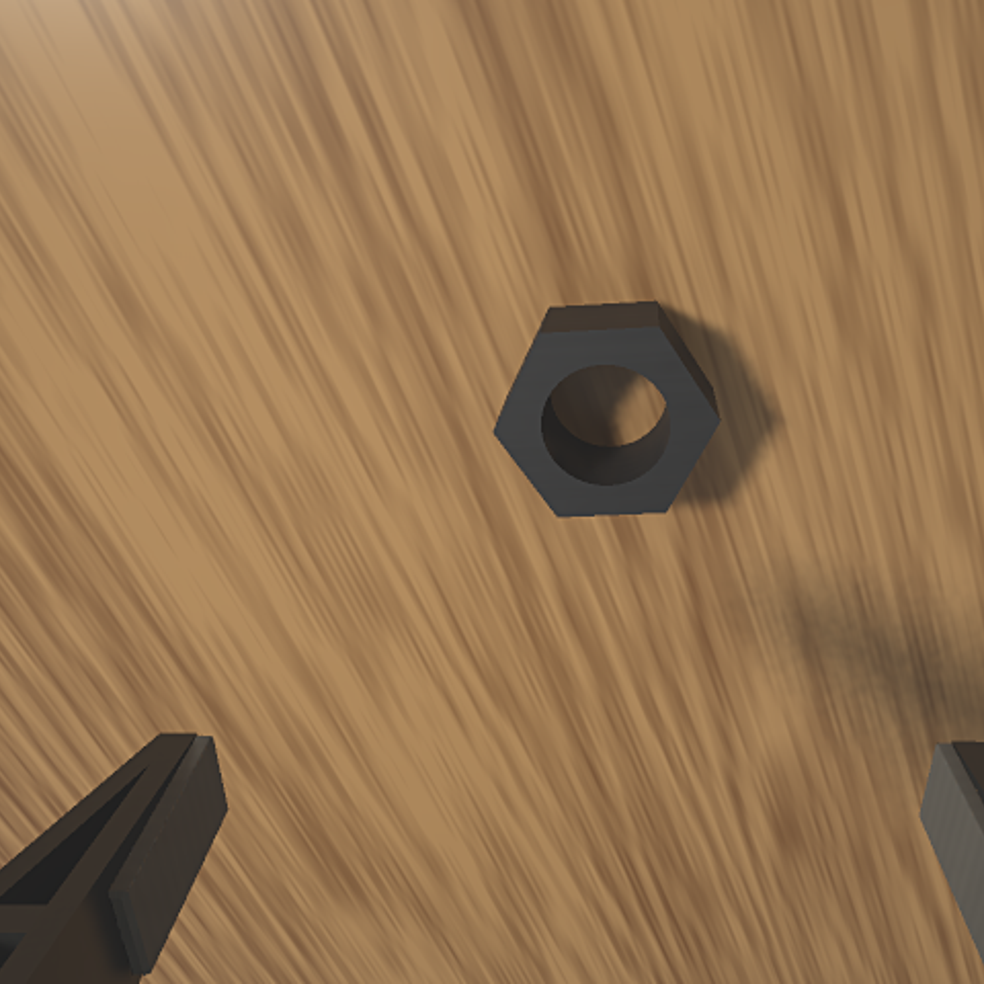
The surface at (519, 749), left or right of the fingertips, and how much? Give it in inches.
0.6 in left
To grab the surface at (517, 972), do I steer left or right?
left
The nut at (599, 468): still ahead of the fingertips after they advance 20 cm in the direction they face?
nope
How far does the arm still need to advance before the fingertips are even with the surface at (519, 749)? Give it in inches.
3.5 in
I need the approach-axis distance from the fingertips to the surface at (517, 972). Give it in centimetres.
8.9 cm
